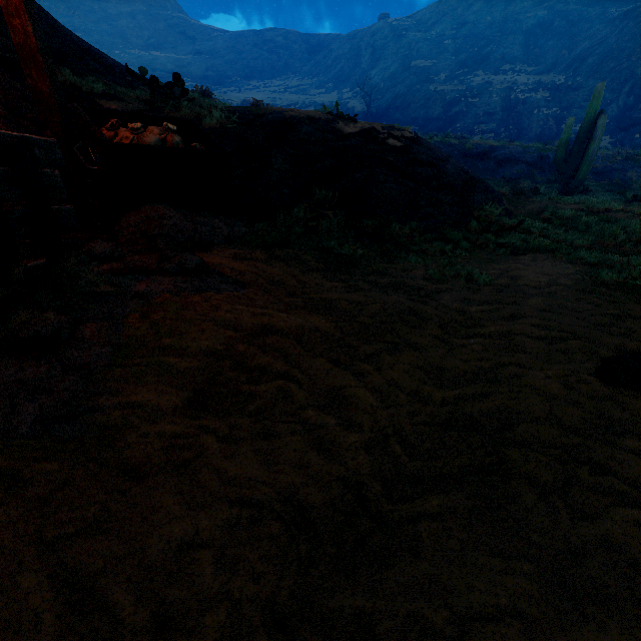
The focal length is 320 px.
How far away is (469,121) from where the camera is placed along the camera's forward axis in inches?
1597

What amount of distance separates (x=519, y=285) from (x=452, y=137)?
25303mm

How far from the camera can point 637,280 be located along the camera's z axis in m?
3.35

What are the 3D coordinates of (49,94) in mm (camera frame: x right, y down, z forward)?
(-3160, -2634, 3738)

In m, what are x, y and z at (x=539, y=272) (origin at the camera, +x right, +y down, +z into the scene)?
(2.65, -0.58, 3.88)

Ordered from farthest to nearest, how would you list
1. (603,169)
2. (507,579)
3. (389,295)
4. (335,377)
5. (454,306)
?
1. (603,169)
2. (389,295)
3. (454,306)
4. (335,377)
5. (507,579)

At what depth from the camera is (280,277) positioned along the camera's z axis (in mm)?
3438

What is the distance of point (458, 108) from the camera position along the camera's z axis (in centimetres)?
4266

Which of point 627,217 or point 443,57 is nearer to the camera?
point 627,217

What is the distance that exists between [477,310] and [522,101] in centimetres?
5215

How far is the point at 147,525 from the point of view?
3.03ft

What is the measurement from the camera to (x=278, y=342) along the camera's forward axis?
201cm

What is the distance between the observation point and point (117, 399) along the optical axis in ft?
4.66

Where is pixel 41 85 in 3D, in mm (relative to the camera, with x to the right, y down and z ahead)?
(-3216, -2708, 3695)

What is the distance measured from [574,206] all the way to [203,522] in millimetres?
10997

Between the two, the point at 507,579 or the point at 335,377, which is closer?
the point at 507,579

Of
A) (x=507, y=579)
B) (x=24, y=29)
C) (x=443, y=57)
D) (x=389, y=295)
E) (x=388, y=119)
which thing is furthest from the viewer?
(x=443, y=57)

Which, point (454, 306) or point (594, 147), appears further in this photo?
point (594, 147)

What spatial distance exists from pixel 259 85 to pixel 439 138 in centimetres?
7834

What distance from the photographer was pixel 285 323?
2.19 metres

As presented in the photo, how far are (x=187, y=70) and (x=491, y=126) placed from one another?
250 feet

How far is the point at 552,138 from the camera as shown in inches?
1356

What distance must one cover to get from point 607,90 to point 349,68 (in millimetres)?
53971
